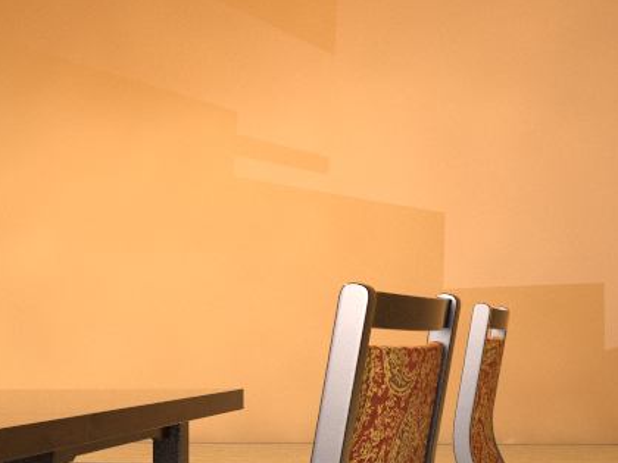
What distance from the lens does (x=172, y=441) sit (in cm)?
312

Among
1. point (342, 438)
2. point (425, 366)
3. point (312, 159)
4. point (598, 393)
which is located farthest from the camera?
point (312, 159)

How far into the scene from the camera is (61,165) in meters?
6.23

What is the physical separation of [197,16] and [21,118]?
0.99 m

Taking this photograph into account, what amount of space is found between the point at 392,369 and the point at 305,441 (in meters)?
4.47

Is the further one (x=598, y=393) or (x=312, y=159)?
(x=312, y=159)

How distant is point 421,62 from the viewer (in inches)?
231

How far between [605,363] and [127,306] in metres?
2.19

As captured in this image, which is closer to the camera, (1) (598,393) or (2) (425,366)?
(2) (425,366)

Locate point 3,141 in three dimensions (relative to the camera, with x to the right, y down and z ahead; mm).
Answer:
(-1468, -433, 6309)

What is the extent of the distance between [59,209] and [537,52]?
235cm

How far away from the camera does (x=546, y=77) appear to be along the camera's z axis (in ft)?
18.8

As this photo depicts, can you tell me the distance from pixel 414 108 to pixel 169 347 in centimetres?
157

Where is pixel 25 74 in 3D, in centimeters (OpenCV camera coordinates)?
(-136, -76, 631)

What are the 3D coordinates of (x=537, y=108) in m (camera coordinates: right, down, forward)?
(1.01, -0.55, 5.74)

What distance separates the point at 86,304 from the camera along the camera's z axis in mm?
6153

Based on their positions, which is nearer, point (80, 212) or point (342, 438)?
point (342, 438)

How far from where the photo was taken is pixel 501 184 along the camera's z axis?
18.9 ft

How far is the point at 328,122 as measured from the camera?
5.95 m

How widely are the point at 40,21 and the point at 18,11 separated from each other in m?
0.13

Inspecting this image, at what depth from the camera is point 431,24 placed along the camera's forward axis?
5873 mm

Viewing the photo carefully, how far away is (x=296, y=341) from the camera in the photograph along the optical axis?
591 centimetres

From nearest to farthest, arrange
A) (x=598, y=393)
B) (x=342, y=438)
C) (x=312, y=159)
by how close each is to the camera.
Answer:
(x=342, y=438) → (x=598, y=393) → (x=312, y=159)
